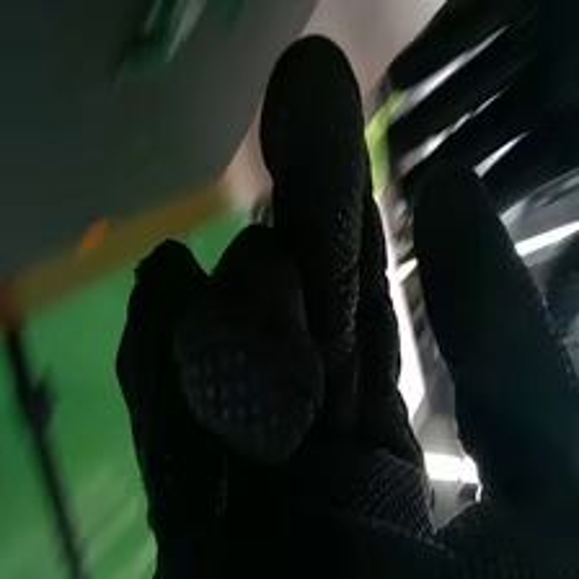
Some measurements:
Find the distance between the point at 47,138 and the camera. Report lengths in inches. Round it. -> Somewhere near 6 in.
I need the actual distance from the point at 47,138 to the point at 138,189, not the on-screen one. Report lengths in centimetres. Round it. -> My estimate is 11 cm.
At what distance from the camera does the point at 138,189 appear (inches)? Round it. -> It's roughly 10 in from the lens.
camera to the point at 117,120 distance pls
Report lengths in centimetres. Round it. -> Maybe 18 cm.
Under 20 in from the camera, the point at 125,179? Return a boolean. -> true
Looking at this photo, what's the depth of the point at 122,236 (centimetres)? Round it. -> I'd estimate 32 cm.
